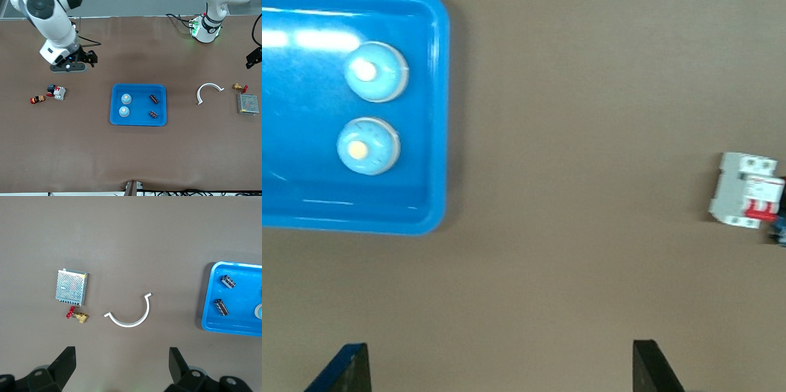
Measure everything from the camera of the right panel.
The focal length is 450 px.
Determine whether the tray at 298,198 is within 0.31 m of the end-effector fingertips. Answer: No.
